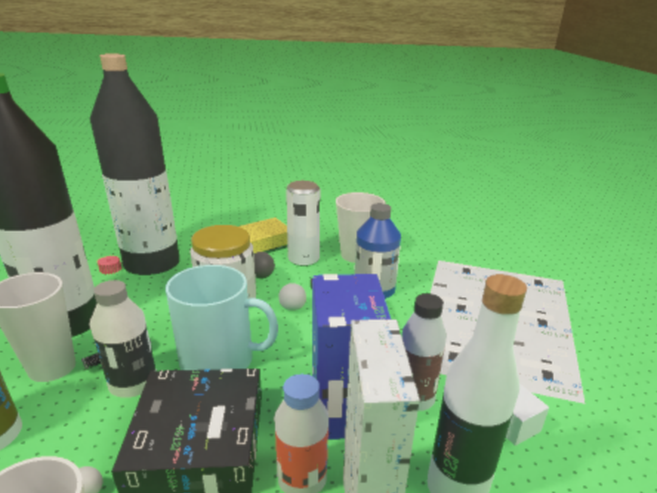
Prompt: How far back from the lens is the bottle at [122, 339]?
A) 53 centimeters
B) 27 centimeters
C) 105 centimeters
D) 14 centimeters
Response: A) 53 centimeters

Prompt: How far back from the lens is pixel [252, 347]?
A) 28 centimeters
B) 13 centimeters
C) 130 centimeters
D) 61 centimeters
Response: D) 61 centimeters

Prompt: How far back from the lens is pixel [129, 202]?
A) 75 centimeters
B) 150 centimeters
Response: A) 75 centimeters

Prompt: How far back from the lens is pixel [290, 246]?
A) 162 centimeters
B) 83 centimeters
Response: B) 83 centimeters

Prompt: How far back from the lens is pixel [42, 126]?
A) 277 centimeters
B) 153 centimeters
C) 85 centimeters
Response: B) 153 centimeters

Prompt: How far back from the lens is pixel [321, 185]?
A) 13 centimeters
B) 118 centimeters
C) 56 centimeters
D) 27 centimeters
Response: B) 118 centimeters

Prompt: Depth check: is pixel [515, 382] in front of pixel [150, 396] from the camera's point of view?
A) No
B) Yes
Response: B) Yes

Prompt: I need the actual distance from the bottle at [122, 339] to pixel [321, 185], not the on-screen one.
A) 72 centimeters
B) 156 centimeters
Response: A) 72 centimeters

